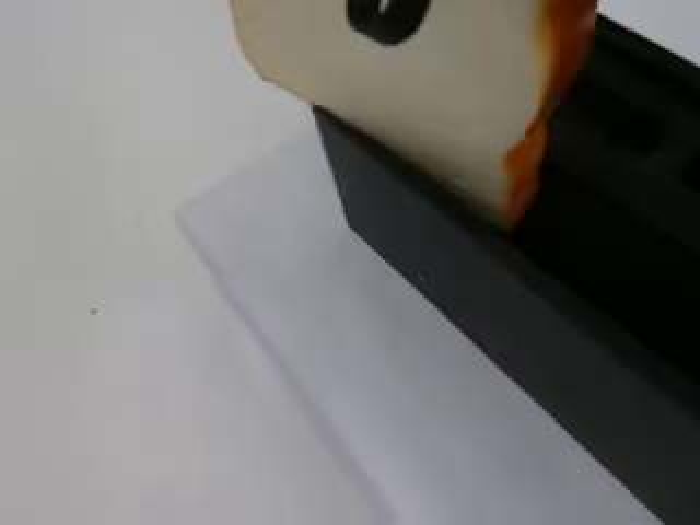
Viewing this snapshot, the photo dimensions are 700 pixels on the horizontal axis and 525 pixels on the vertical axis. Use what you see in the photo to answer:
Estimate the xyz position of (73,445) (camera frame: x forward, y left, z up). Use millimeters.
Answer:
(358, 149, -98)

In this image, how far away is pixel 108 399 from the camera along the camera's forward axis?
1.213 feet

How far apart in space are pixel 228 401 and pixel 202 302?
6.6 cm

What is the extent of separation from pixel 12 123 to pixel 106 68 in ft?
0.262

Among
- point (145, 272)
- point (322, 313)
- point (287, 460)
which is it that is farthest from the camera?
point (145, 272)

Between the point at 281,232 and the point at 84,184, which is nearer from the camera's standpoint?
the point at 281,232

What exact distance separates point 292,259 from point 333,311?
0.100 ft

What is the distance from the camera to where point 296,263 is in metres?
0.280

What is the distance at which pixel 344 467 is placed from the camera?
0.335 metres

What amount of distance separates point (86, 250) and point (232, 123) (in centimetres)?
13.2

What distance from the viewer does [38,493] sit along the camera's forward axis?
34.5 centimetres

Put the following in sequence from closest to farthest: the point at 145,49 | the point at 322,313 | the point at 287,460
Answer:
the point at 322,313 < the point at 287,460 < the point at 145,49

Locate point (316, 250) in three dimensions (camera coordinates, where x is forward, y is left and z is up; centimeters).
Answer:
(28.1, 1.6, 0.5)

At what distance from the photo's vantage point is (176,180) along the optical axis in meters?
0.448

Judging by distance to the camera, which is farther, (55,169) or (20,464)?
(55,169)

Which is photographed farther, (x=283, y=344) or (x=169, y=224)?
(x=169, y=224)

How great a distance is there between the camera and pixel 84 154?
470 millimetres

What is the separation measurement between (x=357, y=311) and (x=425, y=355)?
33 millimetres

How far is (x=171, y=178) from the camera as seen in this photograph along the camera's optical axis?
0.450 metres

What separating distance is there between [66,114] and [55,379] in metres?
0.212

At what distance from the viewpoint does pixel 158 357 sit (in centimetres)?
38.0

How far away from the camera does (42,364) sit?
386 millimetres

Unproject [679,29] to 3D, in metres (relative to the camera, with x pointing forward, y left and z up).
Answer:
(0.459, -0.224, 0.160)
